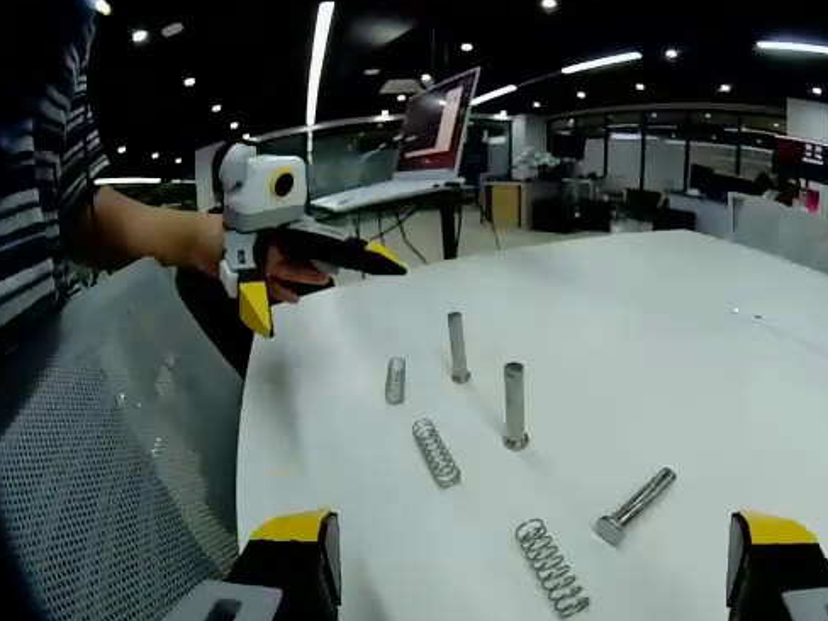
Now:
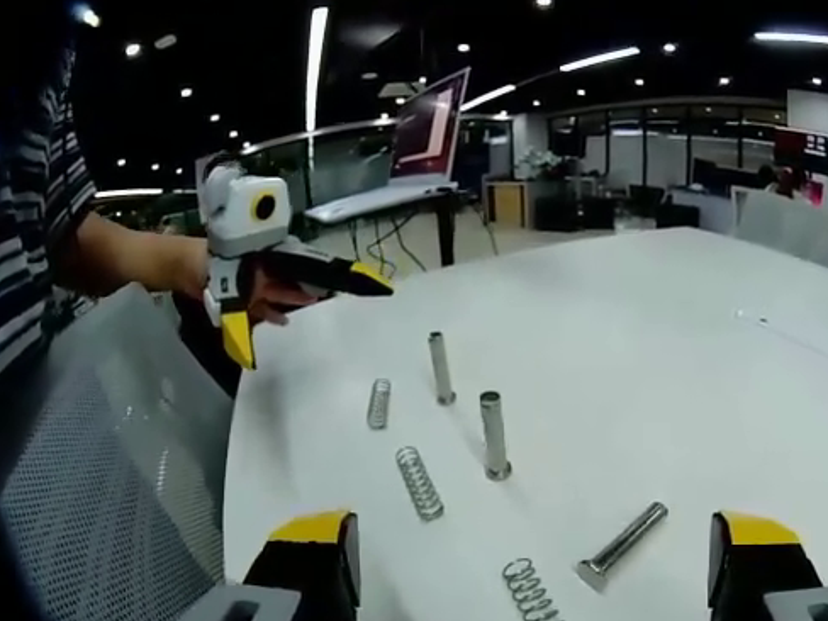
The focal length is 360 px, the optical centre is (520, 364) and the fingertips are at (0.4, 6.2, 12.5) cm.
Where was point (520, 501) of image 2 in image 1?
[537, 468]
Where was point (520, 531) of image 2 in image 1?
[535, 495]
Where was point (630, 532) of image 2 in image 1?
[644, 495]
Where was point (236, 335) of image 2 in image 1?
[255, 302]
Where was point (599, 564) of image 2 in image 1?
[617, 519]
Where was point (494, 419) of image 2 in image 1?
[517, 389]
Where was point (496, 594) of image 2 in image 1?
[509, 554]
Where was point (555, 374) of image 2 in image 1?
[565, 356]
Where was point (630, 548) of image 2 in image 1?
[643, 508]
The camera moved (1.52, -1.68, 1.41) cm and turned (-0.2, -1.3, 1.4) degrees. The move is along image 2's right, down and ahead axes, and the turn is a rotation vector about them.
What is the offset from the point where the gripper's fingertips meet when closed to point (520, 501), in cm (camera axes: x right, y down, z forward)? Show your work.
In image 1: (537, 468)
Lens distortion: too large to triangulate
Depth by eye ≈ 19.8 cm
Right of the camera ≈ -0.1 cm
Down from the camera ≈ 7.9 cm
Offset = (right, down, depth) − fingertips = (-0.1, 7.9, 19.8) − (0.4, 6.2, 12.5) = (-0.5, 1.7, 7.3) cm
Between the fingers? no
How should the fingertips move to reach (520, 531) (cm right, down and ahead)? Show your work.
In image 1: (535, 495)
Lens distortion: too large to triangulate
Depth by eye ≈ 17.9 cm
Right of the camera ≈ 0.0 cm
Down from the camera ≈ 9.0 cm
Offset = (right, down, depth) − fingertips = (0.0, 9.0, 17.9) − (0.4, 6.2, 12.5) = (-0.4, 2.8, 5.4) cm
Between the fingers? no
